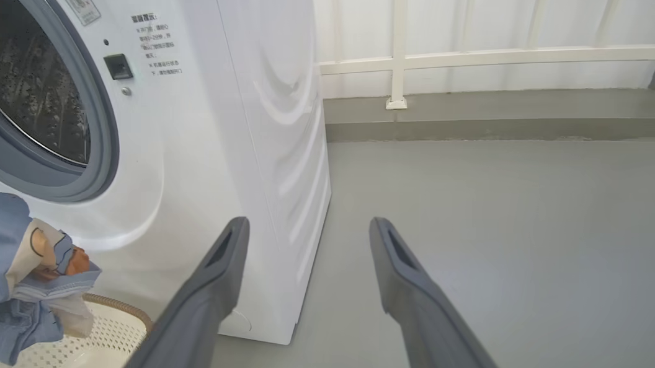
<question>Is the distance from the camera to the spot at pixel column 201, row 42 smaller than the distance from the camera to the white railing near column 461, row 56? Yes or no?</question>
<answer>Yes</answer>
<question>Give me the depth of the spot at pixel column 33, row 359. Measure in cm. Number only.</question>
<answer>43.6</answer>
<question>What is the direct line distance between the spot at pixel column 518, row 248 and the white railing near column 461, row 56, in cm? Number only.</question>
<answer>60.4</answer>
